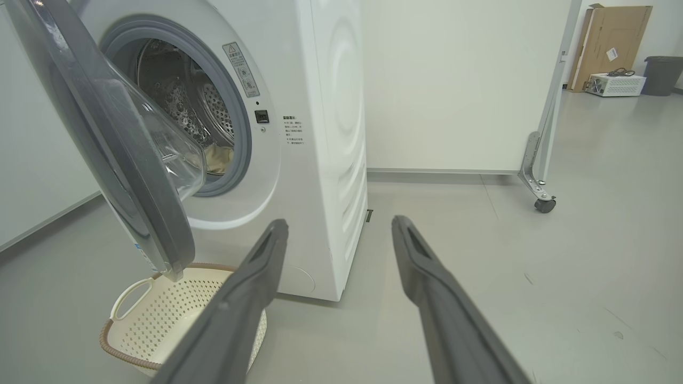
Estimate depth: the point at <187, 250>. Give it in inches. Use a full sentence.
The point at <187, 250> is at a depth of 12.6 inches.
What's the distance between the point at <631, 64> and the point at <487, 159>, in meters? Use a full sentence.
From the point at <631, 64> to the point at <487, 159> it is 2.247 meters.
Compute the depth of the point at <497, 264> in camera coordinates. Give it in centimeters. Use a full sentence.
The z-distance from the camera to the point at <497, 264> is 73.4 centimeters.
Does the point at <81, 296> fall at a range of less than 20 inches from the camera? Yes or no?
no
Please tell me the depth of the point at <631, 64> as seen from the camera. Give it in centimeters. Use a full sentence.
Relative to the camera, the point at <631, 64> sits at a depth of 203.6 centimeters.
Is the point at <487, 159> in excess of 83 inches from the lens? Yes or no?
no
